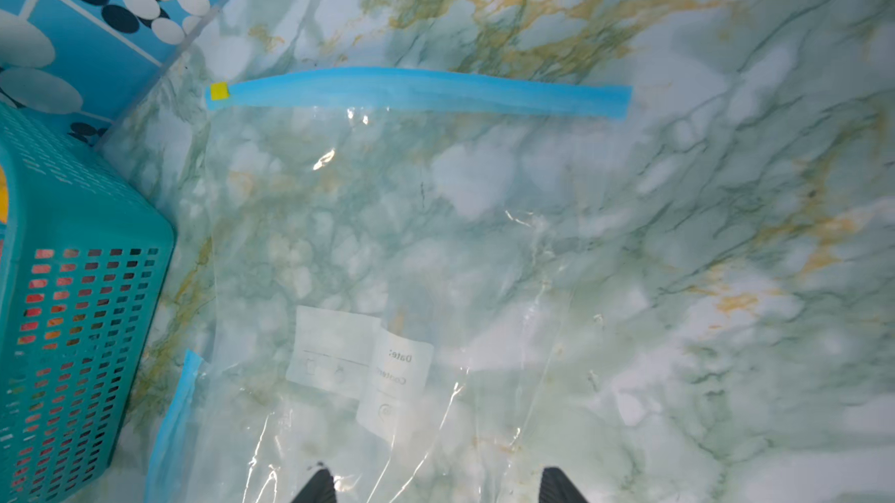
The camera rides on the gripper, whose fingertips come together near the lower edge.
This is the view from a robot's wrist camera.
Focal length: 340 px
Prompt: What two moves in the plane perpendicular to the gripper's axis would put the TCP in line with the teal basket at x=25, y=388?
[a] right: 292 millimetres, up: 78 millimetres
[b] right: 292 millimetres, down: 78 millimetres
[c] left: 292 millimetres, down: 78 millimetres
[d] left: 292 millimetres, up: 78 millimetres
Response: c

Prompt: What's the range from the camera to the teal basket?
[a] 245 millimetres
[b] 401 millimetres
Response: a

